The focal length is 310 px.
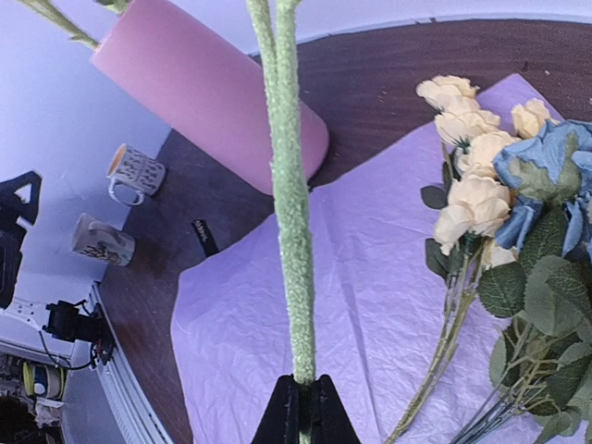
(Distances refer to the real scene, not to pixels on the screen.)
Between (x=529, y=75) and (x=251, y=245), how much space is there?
0.383 meters

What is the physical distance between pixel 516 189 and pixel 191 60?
0.885 feet

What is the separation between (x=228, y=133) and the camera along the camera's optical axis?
29.4 centimetres

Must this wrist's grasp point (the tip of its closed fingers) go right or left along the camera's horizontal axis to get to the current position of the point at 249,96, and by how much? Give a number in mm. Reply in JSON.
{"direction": "left", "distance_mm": 51}

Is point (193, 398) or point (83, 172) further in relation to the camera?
point (83, 172)

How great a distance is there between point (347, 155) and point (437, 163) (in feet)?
0.367

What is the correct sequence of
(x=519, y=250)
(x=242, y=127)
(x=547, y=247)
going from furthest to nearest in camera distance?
(x=242, y=127) > (x=519, y=250) > (x=547, y=247)

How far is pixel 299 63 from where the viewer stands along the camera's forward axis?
1.692ft

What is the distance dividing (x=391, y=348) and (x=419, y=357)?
2.6 cm

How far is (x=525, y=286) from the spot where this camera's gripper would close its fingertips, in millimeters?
129

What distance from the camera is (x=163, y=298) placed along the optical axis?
19.32 inches

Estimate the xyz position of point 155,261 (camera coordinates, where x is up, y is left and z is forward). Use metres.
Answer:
(-0.079, 0.278, 0.555)

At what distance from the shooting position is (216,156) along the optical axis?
1.091 feet

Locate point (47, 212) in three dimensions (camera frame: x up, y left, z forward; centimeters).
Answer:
(2.1, 67.4, 64.6)

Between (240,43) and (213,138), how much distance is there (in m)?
0.521

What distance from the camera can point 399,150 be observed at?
0.315 metres

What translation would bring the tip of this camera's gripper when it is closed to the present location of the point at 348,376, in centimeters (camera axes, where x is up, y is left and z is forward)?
(-8.4, -4.1, 16.2)

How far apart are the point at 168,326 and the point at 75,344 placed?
590 mm

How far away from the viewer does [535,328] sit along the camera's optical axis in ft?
0.439

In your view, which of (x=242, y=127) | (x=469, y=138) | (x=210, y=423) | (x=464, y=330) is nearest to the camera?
(x=464, y=330)

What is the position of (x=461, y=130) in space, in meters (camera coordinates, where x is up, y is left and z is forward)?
(0.077, -0.138, 0.239)

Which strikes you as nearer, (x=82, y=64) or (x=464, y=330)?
(x=464, y=330)

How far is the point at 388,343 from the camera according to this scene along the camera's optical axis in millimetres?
245

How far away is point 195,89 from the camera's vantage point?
25.1 cm

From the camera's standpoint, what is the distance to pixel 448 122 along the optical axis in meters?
0.246

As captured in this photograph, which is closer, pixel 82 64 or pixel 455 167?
pixel 455 167

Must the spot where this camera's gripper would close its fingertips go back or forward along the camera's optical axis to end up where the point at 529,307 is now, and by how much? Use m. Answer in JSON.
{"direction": "forward", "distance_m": 0.043}
